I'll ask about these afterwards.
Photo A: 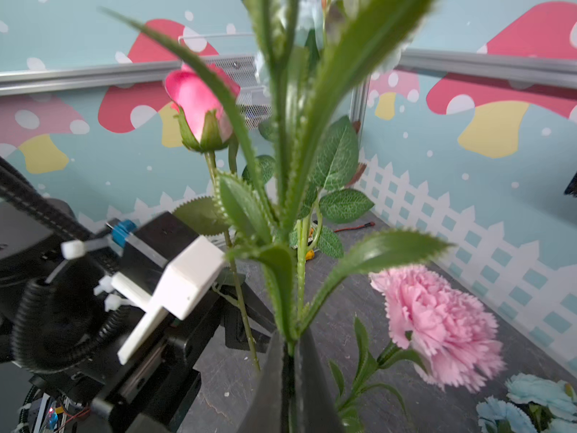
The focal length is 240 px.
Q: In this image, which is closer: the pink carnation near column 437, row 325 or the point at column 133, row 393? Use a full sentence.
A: Of the pink carnation near column 437, row 325 and the point at column 133, row 393, the one in front from the camera's view is the pink carnation near column 437, row 325.
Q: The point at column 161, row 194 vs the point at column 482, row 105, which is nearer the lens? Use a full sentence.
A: The nearer to the camera, of the point at column 161, row 194 and the point at column 482, row 105, is the point at column 482, row 105.
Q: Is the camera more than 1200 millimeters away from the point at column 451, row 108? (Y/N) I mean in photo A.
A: N.
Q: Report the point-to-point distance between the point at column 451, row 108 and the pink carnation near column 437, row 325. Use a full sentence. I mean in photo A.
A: The distance of the point at column 451, row 108 from the pink carnation near column 437, row 325 is about 576 millimeters.
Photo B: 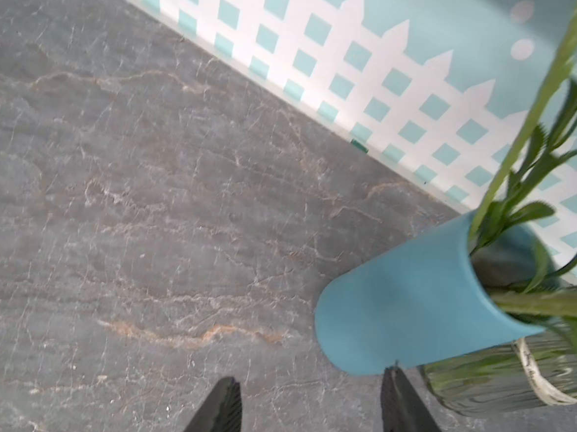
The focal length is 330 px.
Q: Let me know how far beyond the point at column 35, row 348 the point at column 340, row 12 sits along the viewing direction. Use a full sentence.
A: The point at column 340, row 12 is more remote from the camera than the point at column 35, row 348 by 111 millimeters.
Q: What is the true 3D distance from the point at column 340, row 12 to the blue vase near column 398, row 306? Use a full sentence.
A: A string stretched from the point at column 340, row 12 to the blue vase near column 398, row 306 would measure 337 millimeters.
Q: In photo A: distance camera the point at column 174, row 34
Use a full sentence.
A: In camera coordinates, the point at column 174, row 34 has a depth of 474 millimeters.
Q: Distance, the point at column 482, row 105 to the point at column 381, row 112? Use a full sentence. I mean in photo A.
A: Going straight from the point at column 482, row 105 to the point at column 381, row 112 covers 263 millimeters.
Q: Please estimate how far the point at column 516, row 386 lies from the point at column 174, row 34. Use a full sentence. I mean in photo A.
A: Taking depth into account, the point at column 516, row 386 and the point at column 174, row 34 are 835 millimeters apart.
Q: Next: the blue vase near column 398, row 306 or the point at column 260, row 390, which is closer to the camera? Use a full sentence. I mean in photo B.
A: The nearer to the camera, of the blue vase near column 398, row 306 and the point at column 260, row 390, is the blue vase near column 398, row 306.
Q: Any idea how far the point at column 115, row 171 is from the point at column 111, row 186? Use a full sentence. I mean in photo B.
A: Going straight from the point at column 115, row 171 to the point at column 111, row 186 covers 18 millimeters.
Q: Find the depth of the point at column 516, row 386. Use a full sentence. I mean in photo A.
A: The estimated depth of the point at column 516, row 386 from the camera is 392 millimeters.
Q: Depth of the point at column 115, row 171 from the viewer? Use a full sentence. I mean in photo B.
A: Looking through the camera, the point at column 115, row 171 is about 370 millimeters away.
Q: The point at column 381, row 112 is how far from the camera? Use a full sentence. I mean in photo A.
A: The point at column 381, row 112 sits 706 millimeters from the camera.
